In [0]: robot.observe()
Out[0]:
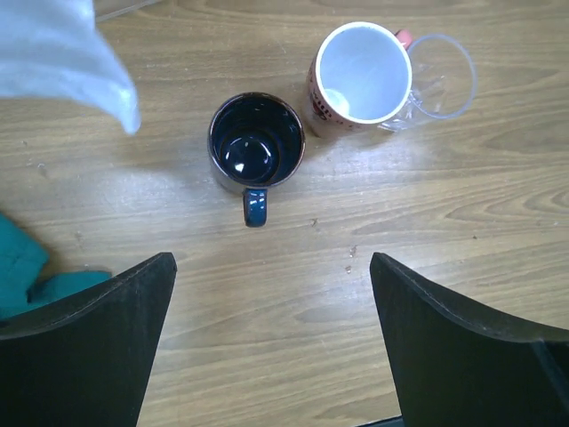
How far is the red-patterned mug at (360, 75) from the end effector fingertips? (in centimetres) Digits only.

19.1

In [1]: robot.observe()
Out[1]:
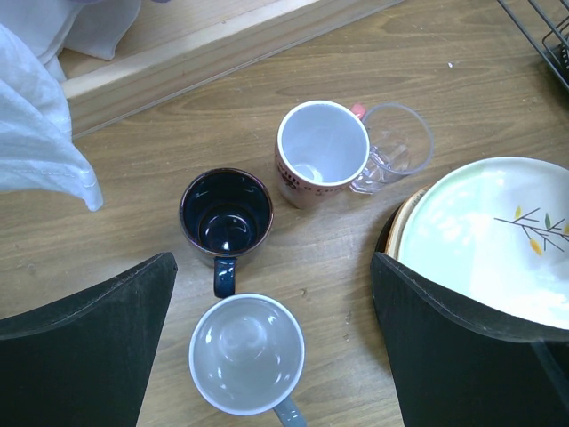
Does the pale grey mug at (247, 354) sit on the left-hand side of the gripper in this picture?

Yes

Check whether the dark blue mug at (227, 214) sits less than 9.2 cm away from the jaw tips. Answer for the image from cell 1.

No

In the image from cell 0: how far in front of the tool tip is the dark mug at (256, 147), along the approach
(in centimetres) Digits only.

15.2

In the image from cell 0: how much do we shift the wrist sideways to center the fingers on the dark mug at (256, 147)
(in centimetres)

left: 1.9

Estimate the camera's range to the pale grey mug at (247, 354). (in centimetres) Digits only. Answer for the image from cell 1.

27.7

